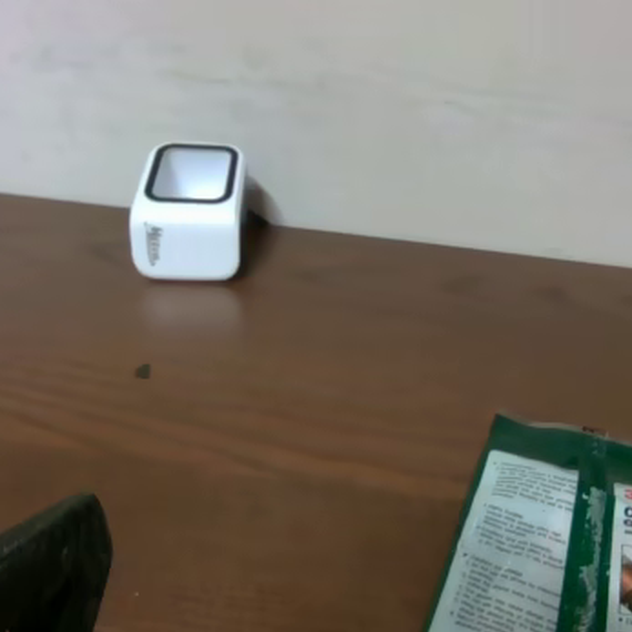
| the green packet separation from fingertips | 206 millimeters |
